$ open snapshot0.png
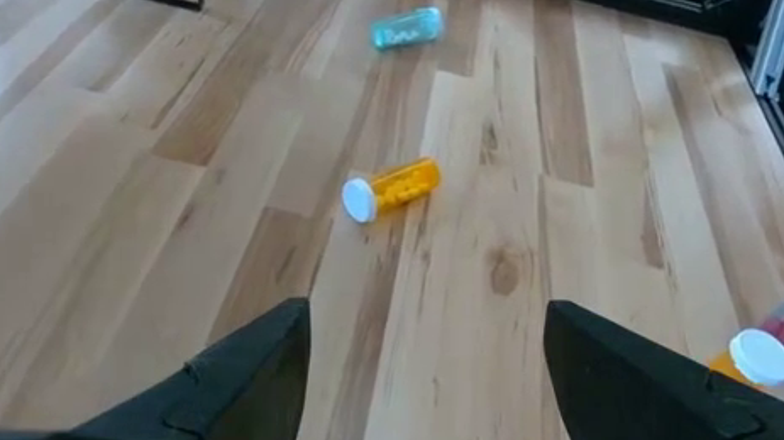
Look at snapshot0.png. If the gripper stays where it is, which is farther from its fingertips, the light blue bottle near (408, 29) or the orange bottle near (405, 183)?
the light blue bottle

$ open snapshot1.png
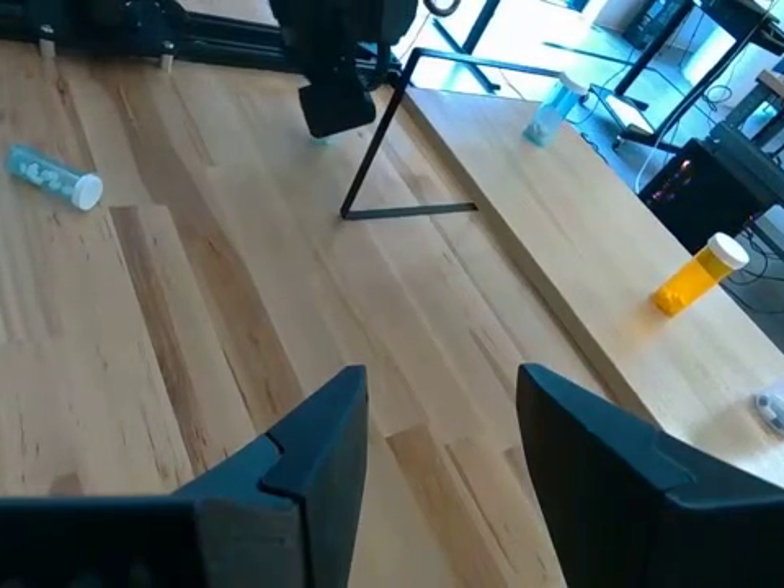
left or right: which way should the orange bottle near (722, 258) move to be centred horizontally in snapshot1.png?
left

